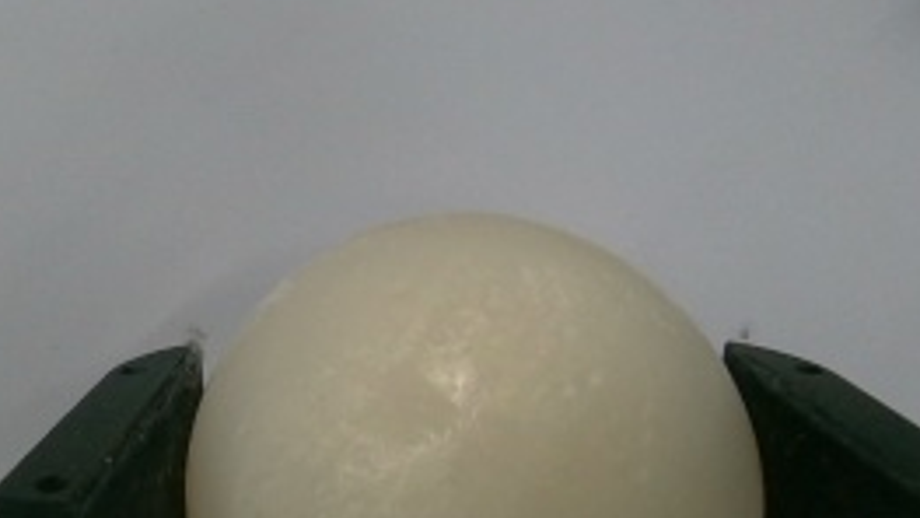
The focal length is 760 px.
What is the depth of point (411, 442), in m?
0.07
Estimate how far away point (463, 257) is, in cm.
8.1
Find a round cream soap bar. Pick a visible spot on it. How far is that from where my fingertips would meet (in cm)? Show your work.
Where the fingertips would meet: pixel (446, 400), depth ≈ 11.4 cm
Round cream soap bar: pixel (477, 481), depth ≈ 7.1 cm
Ahead = object depth - fingertip depth = 7.1 - 11.4 = -4.3 cm
Right of the fingertips ≈ -0.1 cm
Down from the fingertips ≈ 0.5 cm
Total distance = sqrt(ahead^2 + right^2 + down^2) = sqrt((-4.3)^2 + (-0.1)^2 + 0.5^2) = 4.3 cm
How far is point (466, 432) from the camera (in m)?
0.07
